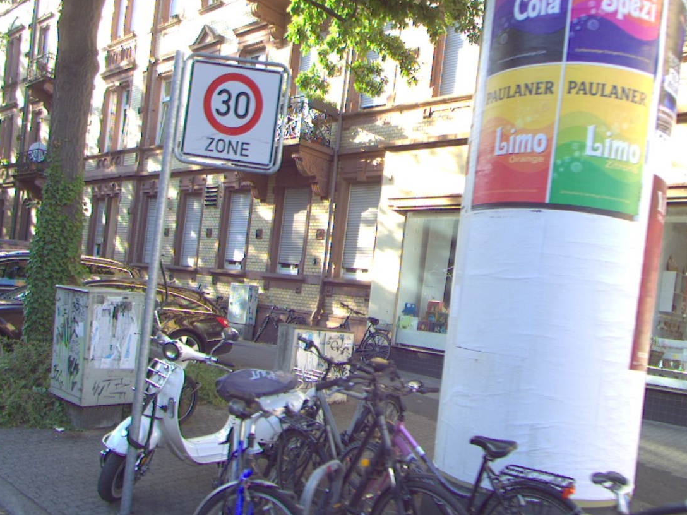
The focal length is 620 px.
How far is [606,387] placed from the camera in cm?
368

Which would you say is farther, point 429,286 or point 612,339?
point 429,286

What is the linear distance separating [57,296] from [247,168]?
310 cm

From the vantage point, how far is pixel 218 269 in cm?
1770

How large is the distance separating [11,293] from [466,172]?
8.31m

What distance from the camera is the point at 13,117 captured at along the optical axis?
3008 centimetres

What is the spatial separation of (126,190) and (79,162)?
48.9ft

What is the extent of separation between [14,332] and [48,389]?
2.72m

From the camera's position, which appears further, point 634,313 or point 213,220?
point 213,220

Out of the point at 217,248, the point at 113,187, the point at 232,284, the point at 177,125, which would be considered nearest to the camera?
the point at 177,125

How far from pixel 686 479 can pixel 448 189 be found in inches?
287

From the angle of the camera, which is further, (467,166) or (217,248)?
(217,248)

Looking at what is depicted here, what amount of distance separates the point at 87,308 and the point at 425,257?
8577 millimetres

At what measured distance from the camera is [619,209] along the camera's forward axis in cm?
375

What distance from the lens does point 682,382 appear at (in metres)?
8.69

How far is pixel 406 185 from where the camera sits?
42.3 feet

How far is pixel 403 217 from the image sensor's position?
1285 cm

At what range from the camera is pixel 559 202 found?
3807 mm

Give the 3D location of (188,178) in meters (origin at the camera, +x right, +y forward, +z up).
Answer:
(-4.56, 19.23, 2.20)

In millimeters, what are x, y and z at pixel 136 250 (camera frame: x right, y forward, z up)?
(-6703, 21050, 186)

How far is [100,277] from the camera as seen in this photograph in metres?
9.91

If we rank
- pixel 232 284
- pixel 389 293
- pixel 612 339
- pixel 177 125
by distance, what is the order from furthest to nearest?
pixel 232 284
pixel 389 293
pixel 177 125
pixel 612 339

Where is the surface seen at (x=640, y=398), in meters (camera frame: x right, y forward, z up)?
(1.92, 3.83, -0.87)
